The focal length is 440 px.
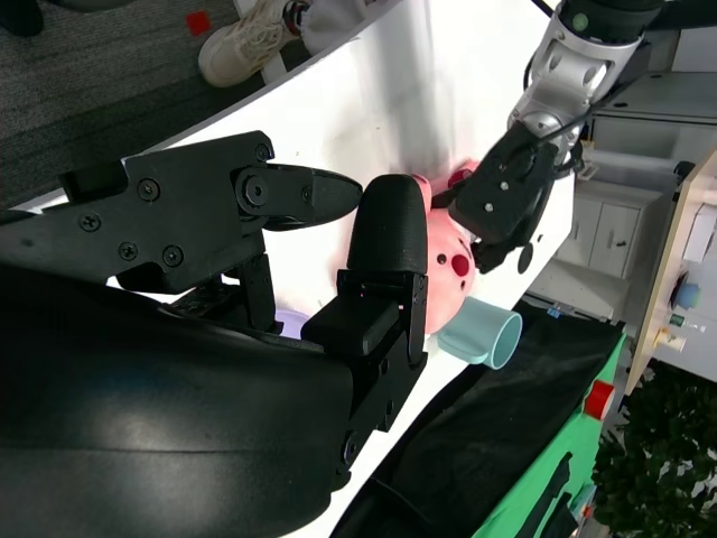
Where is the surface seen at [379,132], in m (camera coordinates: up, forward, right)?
(0.135, 0.428, 0.017)

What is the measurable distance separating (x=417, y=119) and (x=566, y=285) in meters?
1.78

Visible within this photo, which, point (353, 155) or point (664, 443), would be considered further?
point (664, 443)

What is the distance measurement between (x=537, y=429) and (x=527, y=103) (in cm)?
76.8

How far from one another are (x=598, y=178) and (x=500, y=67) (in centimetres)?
150.5

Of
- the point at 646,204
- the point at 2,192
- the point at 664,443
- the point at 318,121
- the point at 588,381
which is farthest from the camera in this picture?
the point at 664,443

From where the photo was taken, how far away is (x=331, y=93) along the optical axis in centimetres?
36.8

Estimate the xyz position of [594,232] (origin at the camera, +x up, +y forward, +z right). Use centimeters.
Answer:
(16.1, 179.0, 94.9)

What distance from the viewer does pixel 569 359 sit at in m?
1.03

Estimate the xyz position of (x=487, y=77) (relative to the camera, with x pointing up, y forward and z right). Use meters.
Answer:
(0.245, 0.555, 0.160)

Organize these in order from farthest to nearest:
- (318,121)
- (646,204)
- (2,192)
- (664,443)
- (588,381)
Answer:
(664,443) → (646,204) → (588,381) → (2,192) → (318,121)

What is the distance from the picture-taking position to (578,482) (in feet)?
4.17

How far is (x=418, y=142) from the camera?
48.2 cm

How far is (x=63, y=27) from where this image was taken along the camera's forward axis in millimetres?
750

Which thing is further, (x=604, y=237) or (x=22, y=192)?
(x=604, y=237)

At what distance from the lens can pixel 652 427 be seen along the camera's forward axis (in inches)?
111.04

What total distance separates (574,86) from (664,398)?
3.20 meters

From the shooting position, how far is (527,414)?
3.113ft

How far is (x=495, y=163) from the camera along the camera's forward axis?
0.36m

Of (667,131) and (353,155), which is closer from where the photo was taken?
(353,155)

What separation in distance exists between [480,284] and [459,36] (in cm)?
36.1

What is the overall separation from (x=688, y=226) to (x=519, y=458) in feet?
4.22

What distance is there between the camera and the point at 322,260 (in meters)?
0.42
